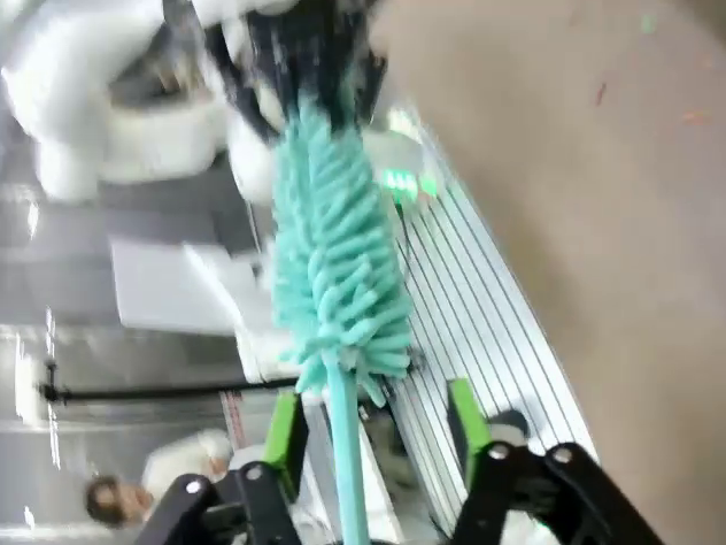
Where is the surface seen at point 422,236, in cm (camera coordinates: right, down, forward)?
(11.7, -7.2, 82.0)

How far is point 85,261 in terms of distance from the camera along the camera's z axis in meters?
2.573

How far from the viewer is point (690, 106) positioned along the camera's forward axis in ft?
1.068

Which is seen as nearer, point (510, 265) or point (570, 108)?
point (570, 108)

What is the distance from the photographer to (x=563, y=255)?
1.672 feet

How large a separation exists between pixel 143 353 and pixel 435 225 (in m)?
2.400

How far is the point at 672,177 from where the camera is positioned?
0.360m

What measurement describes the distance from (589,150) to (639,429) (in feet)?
1.132

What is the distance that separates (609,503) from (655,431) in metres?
0.420

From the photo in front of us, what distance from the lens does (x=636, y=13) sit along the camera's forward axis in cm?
36.2

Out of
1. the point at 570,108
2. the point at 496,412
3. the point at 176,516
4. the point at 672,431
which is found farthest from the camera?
the point at 496,412

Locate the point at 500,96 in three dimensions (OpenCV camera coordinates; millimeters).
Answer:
(218, -280, 602)

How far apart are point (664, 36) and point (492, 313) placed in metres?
0.477

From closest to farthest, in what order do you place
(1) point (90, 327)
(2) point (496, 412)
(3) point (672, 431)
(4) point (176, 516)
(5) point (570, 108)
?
(4) point (176, 516) → (3) point (672, 431) → (5) point (570, 108) → (2) point (496, 412) → (1) point (90, 327)

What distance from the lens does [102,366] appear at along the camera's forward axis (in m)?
2.309

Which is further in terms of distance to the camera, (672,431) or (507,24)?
(507,24)

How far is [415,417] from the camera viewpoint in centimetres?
79.8

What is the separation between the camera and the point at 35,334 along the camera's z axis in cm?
217.9

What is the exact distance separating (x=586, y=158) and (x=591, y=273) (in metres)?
0.146

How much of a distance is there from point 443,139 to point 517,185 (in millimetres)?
210

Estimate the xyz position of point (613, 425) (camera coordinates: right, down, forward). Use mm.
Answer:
(303, 182, 418)

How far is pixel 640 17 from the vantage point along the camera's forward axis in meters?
0.360

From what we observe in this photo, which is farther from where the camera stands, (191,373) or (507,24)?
(191,373)
